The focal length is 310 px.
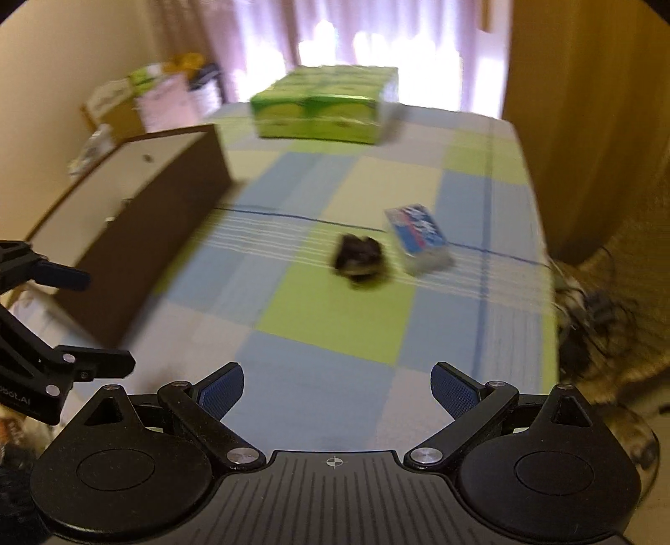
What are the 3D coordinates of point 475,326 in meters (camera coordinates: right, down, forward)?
(0.145, 0.036, 0.288)

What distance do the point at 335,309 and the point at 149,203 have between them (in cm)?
25.3

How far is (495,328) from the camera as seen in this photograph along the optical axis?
0.28 meters

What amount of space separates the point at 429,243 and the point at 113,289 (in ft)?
1.18

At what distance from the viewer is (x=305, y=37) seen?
1.15 meters

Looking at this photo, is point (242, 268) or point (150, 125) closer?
point (242, 268)

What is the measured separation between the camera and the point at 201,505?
42 millimetres

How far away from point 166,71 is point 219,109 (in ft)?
2.85

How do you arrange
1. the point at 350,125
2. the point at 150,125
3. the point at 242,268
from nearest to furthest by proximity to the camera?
1. the point at 242,268
2. the point at 350,125
3. the point at 150,125

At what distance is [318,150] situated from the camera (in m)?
0.52

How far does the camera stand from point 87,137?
1176 millimetres

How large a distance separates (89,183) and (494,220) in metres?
0.65

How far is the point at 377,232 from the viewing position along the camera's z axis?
0.38m

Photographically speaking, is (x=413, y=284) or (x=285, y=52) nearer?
(x=413, y=284)

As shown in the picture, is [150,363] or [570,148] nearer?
[150,363]

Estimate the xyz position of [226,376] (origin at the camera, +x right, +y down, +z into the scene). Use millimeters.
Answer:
(-37, 31, 107)

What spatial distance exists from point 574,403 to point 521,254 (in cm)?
32.6

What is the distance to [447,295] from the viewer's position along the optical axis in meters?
0.31

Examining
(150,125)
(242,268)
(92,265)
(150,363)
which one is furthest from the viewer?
(150,125)

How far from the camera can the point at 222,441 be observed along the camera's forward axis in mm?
62

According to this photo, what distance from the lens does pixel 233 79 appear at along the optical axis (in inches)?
55.25

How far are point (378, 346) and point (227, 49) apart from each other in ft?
5.86

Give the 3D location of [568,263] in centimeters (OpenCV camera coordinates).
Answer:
(70.8, -7.8, 72.9)
